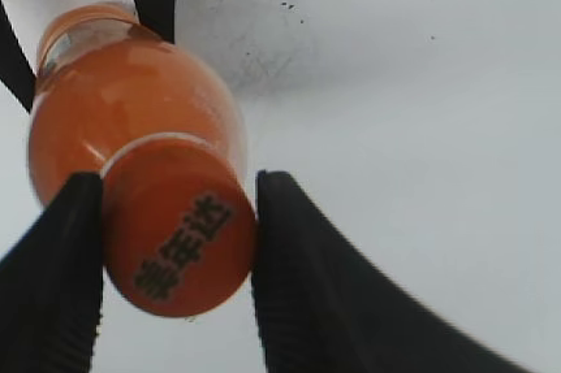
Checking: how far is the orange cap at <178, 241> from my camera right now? 0.107 metres
